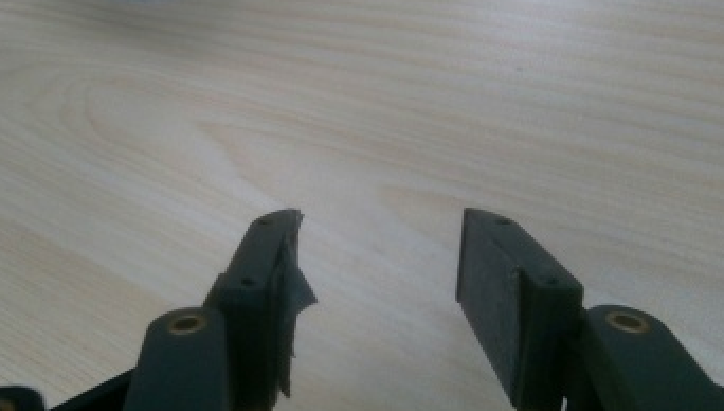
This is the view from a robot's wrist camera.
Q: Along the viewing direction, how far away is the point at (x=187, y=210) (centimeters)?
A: 17.1 centimeters.
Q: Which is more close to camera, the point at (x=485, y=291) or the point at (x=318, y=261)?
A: The point at (x=485, y=291).
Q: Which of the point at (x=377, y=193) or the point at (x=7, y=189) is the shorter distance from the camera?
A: The point at (x=377, y=193).
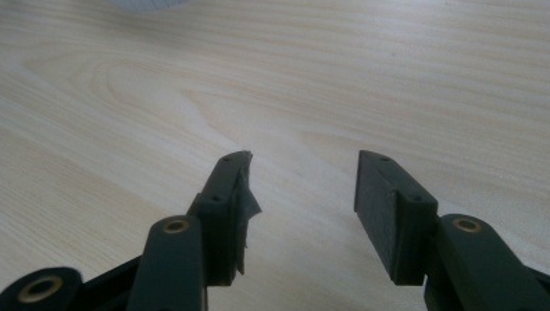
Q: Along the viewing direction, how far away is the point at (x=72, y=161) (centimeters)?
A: 18.7 centimeters.
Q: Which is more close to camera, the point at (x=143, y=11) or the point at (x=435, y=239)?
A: The point at (x=435, y=239).
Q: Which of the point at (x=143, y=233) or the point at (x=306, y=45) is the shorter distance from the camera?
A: The point at (x=143, y=233).
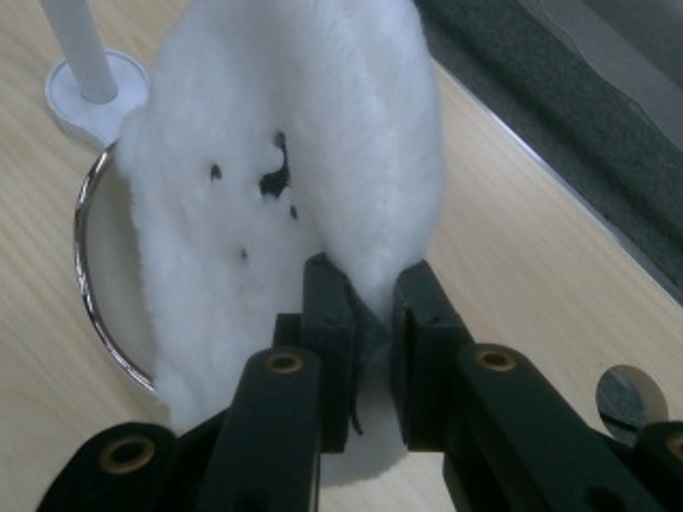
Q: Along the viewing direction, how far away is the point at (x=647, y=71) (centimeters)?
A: 126.5 centimeters.
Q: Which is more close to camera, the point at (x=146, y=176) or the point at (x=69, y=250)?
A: The point at (x=146, y=176).
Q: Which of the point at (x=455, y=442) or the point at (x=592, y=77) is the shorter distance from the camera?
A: The point at (x=455, y=442).
